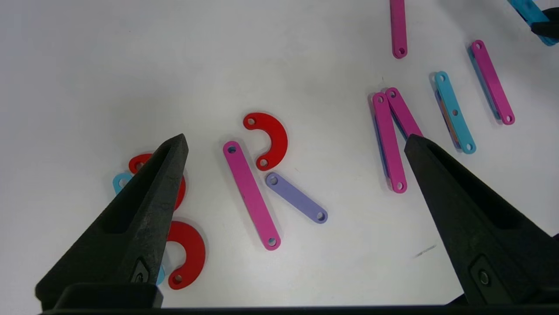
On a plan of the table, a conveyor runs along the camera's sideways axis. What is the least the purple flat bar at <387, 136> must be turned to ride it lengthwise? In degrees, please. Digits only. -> 78
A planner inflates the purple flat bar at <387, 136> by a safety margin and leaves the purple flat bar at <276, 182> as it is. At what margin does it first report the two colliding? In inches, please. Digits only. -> 3
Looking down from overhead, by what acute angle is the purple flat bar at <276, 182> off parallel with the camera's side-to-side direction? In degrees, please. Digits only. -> 36
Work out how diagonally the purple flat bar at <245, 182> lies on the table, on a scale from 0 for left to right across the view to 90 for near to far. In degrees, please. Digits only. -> 66
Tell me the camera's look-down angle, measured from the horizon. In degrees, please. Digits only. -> 77
